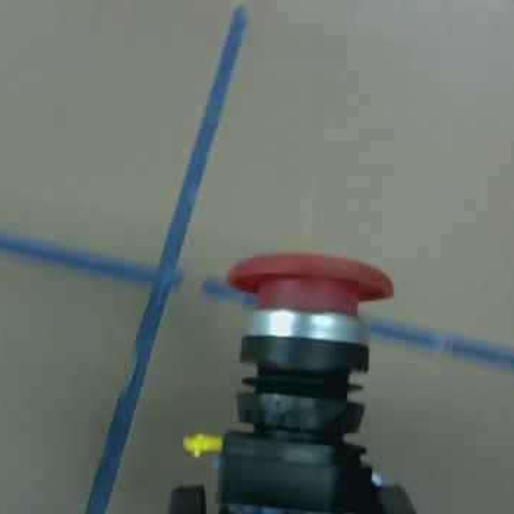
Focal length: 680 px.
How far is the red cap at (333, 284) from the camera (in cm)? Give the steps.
Physical size ≈ 3.6 cm
Edge pixels: (227, 276), (391, 289)
Size in the image = √((391 - 227)² + (289 - 276)²) = 165 px
Depth = focal length × physical size / size in the image = 680 × 3.6 / 165 = 14.8 cm
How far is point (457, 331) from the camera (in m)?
0.381
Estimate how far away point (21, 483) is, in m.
0.354
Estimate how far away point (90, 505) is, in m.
0.351
